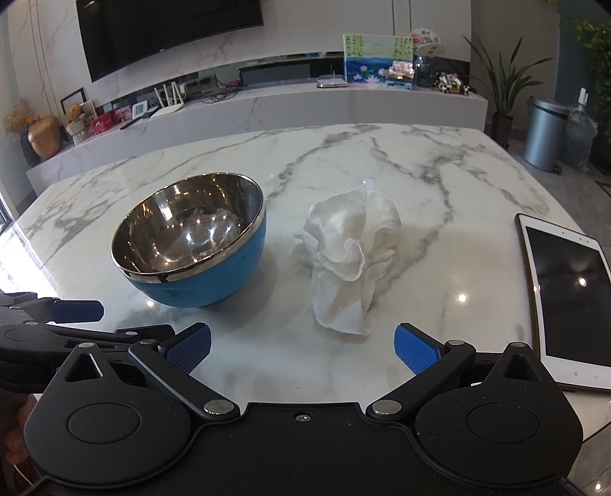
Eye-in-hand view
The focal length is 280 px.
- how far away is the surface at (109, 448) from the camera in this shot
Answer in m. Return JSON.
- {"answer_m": 0.036}
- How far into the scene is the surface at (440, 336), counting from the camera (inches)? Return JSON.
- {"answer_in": 7.5}
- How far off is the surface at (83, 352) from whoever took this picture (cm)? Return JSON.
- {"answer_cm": 6.6}
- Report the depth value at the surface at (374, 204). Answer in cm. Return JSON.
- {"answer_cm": 22.8}
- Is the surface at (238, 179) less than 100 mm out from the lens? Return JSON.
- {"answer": false}
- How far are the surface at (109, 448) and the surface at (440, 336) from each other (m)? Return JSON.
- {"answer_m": 0.208}
